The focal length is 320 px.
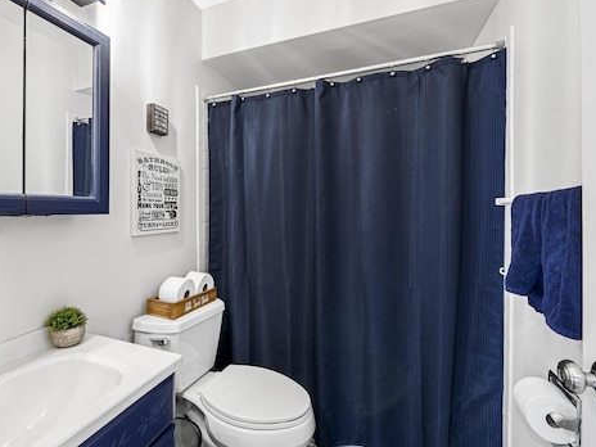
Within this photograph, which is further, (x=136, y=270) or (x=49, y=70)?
(x=136, y=270)

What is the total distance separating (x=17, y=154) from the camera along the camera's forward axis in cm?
81

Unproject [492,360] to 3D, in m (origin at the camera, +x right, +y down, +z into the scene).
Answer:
(0.76, 0.54, 1.41)

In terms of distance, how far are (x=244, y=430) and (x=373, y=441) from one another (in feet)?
2.42

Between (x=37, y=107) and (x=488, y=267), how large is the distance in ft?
5.61

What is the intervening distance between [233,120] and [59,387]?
1.33 m

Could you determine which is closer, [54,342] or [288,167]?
[54,342]

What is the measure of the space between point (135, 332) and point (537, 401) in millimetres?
1259

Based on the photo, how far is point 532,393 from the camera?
86 cm

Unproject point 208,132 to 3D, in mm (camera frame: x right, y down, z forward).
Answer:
(-512, -512, 1740)

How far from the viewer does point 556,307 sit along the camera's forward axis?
0.75 metres

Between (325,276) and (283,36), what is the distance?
3.94 feet

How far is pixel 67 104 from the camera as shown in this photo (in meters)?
0.94

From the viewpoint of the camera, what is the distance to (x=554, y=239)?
785 millimetres

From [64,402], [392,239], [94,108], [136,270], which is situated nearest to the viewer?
[64,402]

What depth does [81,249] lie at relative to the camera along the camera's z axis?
1035 millimetres

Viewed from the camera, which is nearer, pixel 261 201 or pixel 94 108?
pixel 94 108

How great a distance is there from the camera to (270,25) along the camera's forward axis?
1.56 meters

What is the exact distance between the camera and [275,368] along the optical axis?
66.6 inches

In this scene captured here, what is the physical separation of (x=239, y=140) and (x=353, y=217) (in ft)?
2.40

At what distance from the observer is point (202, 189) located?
1711mm

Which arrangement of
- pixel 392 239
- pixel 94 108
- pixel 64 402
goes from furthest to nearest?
pixel 392 239, pixel 94 108, pixel 64 402

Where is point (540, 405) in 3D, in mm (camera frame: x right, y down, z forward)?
(544, 412, 830)
